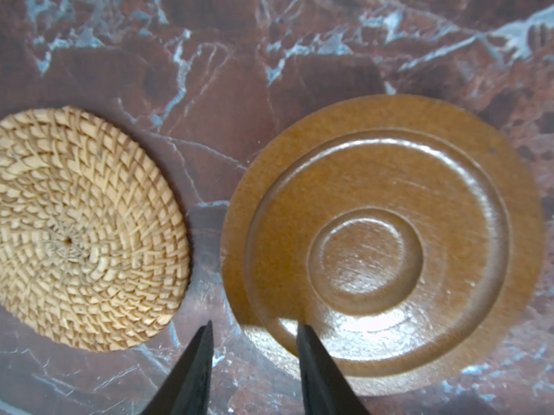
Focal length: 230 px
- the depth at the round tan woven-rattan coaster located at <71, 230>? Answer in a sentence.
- Looking through the camera, the round tan woven-rattan coaster located at <71, 230> is about 3.7 in away.
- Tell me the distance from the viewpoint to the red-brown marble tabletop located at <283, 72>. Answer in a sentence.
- The depth of the red-brown marble tabletop located at <283, 72> is 3.3 in.
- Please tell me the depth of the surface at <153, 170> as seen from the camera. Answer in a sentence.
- Along the camera's viewing axis, the surface at <153, 170> is 3.4 in out.
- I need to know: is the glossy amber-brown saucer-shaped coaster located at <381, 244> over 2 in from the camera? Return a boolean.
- true
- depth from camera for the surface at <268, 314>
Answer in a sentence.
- The camera is separated from the surface at <268, 314> by 3.8 in.
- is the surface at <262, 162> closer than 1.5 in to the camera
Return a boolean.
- false
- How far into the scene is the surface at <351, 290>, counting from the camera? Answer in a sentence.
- Relative to the camera, the surface at <351, 290> sits at a depth of 3.8 in.
